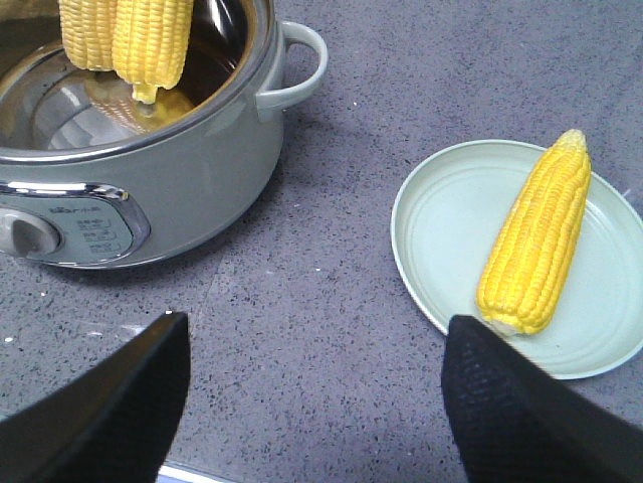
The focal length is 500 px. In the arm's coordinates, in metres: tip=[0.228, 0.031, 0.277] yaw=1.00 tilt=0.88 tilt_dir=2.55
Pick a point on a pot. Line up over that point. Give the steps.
Pot: pixel (115, 181)
Where the gripper would land: (301, 448)
Error right in the image ≈ -0.104 m
Error up in the image ≈ 0.117 m
Image right, in the arm's axes = (cos(yaw), sin(yaw)) = (cos(1.00), sin(1.00)) = (0.540, 0.841)
Image up, in the arm's axes = (-sin(yaw), cos(yaw)) = (-0.841, 0.540)
Move = error right × image right + error up × image up = -0.104 × (0.540, 0.841) + 0.117 × (-0.841, 0.540) = (-0.155, -0.024) m
Target = tip + move = (0.228, 0.031) + (-0.155, -0.024) = (0.073, 0.007) m
Length of the move = √((-0.155)² + (-0.024)²) = 0.157 m
Lined up to begin with (within 0.02 m)? 0.157 ≥ 0.02, so no
